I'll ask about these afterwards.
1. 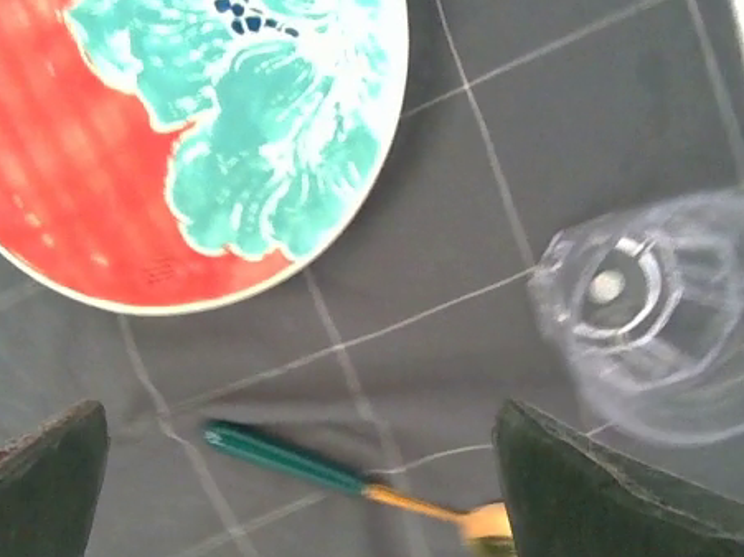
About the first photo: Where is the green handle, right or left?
Left
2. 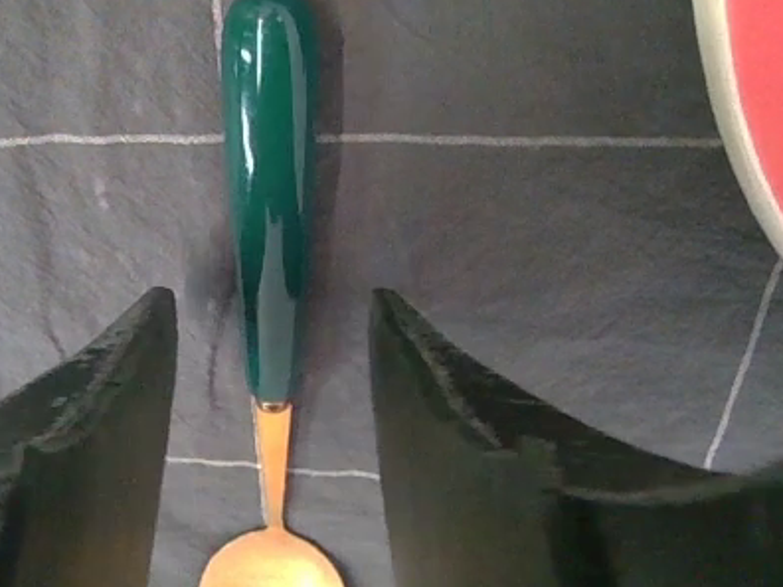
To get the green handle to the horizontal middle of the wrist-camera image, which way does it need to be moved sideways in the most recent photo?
Right
